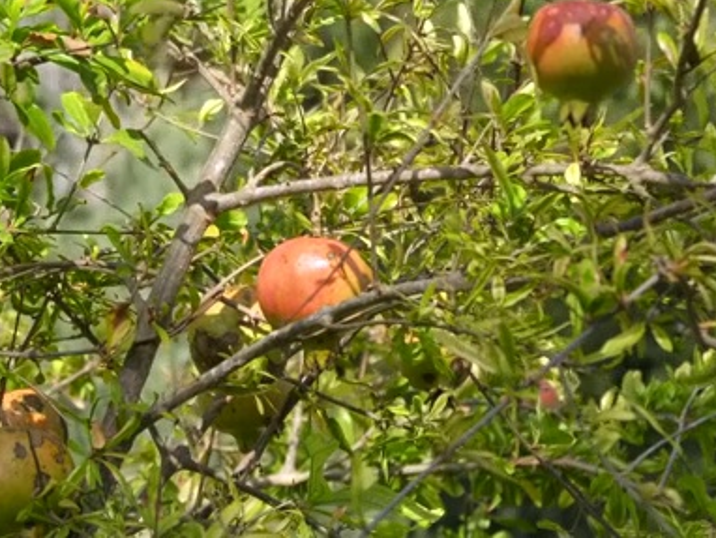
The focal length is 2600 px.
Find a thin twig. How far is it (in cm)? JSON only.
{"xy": [692, 30], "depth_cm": 156.8}
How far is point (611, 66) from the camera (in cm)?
163.9
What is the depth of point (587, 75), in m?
1.642
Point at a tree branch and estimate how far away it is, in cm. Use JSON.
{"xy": [435, 175], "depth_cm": 180.9}
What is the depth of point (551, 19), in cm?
165.4
